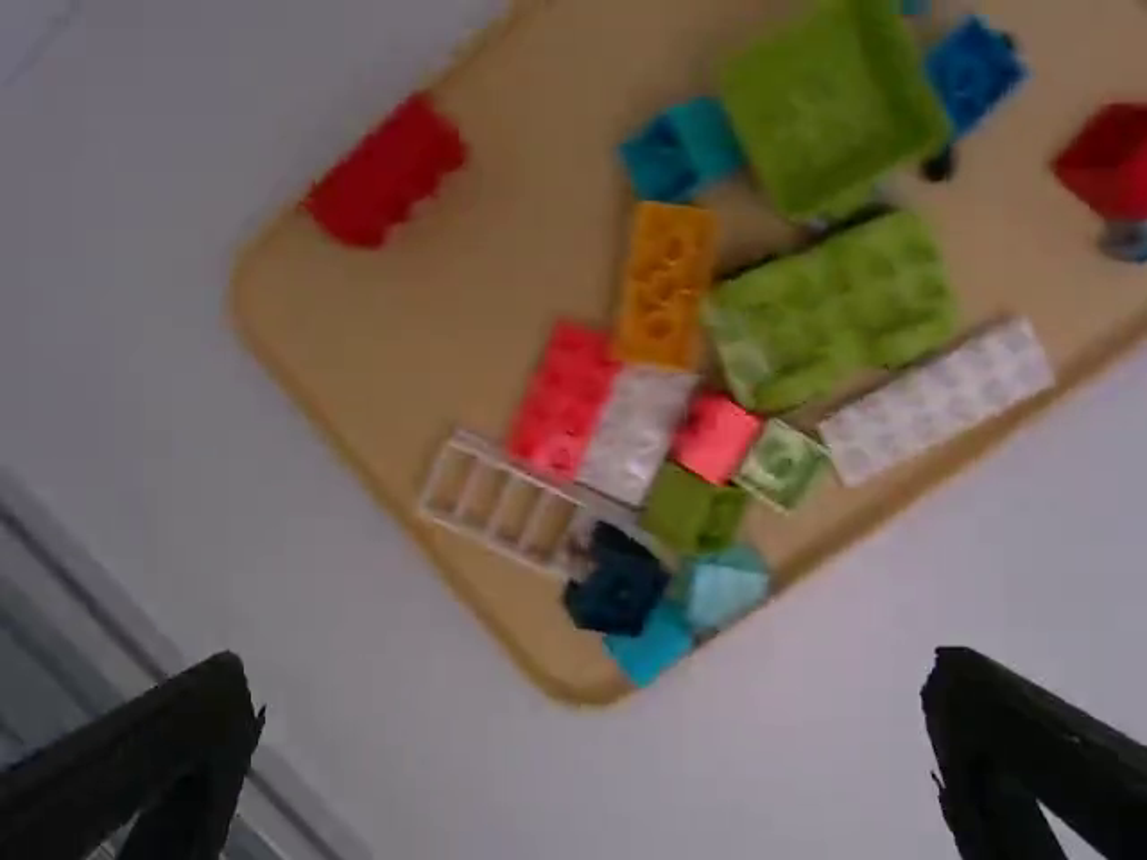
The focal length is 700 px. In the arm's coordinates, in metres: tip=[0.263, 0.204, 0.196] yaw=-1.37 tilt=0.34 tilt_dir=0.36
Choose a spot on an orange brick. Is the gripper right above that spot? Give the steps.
Orange brick: pixel (664, 283)
Spot straight below the gripper: (618, 458)
Gap right in the picture ~ 0.019 m
Gap up in the picture ~ 0.073 m
Picture right, in the arm's axes = (cos(yaw), sin(yaw)) = (cos(-1.37), sin(-1.37)) = (0.199, -0.980)
Picture up, in the arm's axes = (-sin(yaw), cos(yaw)) = (0.980, 0.199)
Move = gap right * picture right + gap up * picture up = 0.019 * (0.199, -0.980) + 0.073 * (0.980, 0.199) = (0.075, -0.004) m
New position = tip + move = (0.263, 0.204) + (0.075, -0.004) = (0.338, 0.200) m
Distance to move = sqrt(0.075**2 + (-0.004)**2) = 0.075 m
Lined up (within 0.02 m)? 0.075 >= 0.02, so no
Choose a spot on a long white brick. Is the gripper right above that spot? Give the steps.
Long white brick: pixel (936, 400)
Spot straight below the gripper: (618, 458)
Gap right in the picture ~ 0.137 m
Gap up in the picture ~ 0.024 m
Picture right, in the arm's axes = (cos(yaw), sin(yaw)) = (cos(-1.37), sin(-1.37)) = (0.199, -0.980)
Picture up, in the arm's axes = (-sin(yaw), cos(yaw)) = (0.980, 0.199)
Move = gap right * picture right + gap up * picture up = 0.137 * (0.199, -0.980) + 0.024 * (0.980, 0.199) = (0.051, -0.129) m
New position = tip + move = (0.263, 0.204) + (0.051, -0.129) = (0.314, 0.075) m
Distance to move = sqrt(0.051**2 + (-0.129)**2) = 0.139 m
Lined up (within 0.02 m)? 0.139 >= 0.02, so no
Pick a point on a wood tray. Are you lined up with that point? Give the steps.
Wood tray: pixel (359, 289)
Spot straight below the gripper: (618, 458)
Gap right in the picture ~ -0.114 m
Gap up in the picture ~ 0.074 m
Picture right, in the arm's axes = (cos(yaw), sin(yaw)) = (cos(-1.37), sin(-1.37)) = (0.199, -0.980)
Picture up, in the arm's axes = (-sin(yaw), cos(yaw)) = (0.980, 0.199)
Move = gap right * picture right + gap up * picture up = -0.114 * (0.199, -0.980) + 0.074 * (0.980, 0.199) = (0.050, 0.126) m
New position = tip + move = (0.263, 0.204) + (0.050, 0.126) = (0.313, 0.330) m
Distance to move = sqrt(0.050**2 + 0.126**2) = 0.136 m
Lined up (within 0.02 m)? 0.136 >= 0.02, so no
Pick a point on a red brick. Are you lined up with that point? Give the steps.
Red brick: pixel (386, 169)
Spot straight below the gripper: (618, 458)
Gap right in the picture ~ -0.089 m
Gap up in the picture ~ 0.117 m
Picture right, in the arm's axes = (cos(yaw), sin(yaw)) = (cos(-1.37), sin(-1.37)) = (0.199, -0.980)
Picture up, in the arm's axes = (-sin(yaw), cos(yaw)) = (0.980, 0.199)
Move = gap right * picture right + gap up * picture up = -0.089 * (0.199, -0.980) + 0.117 * (0.980, 0.199) = (0.097, 0.111) m
New position = tip + move = (0.263, 0.204) + (0.097, 0.111) = (0.360, 0.315) m
Distance to move = sqrt(0.097**2 + 0.111**2) = 0.147 m
Lined up (within 0.02 m)? 0.147 >= 0.02, so no
